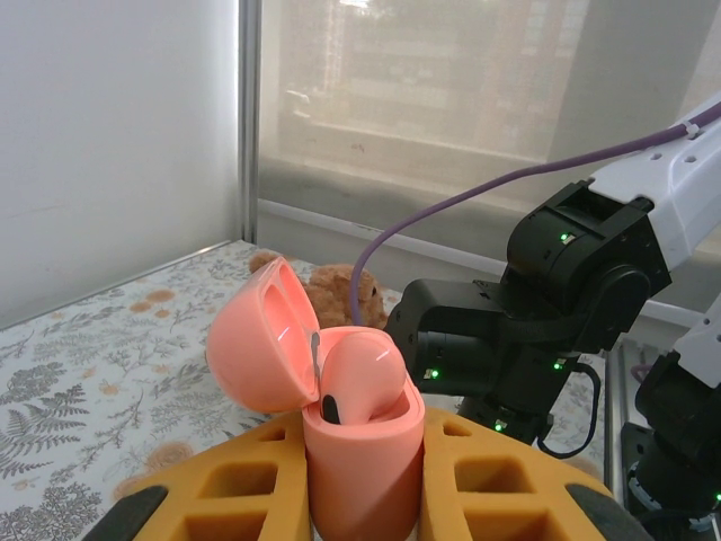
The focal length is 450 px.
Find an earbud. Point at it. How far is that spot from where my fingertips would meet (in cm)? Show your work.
Where the fingertips would meet: at (364, 435), depth ~ 9.3 cm
Earbud: at (364, 374), depth ~ 7.5 cm
Ahead = object depth - fingertip depth = 7.5 - 9.3 = -1.8 cm
Right of the fingertips ~ 0.0 cm
Down from the fingertips ~ -1.7 cm
Straight-line distance = sqrt(ahead**2 + right**2 + down**2) = sqrt((-1.8)**2 + 0.0**2 + (-1.7)**2) = 2.5 cm
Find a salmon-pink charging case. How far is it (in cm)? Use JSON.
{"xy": [266, 354], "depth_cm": 7.2}
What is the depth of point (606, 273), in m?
0.244
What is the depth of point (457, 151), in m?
0.782
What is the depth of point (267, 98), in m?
0.907
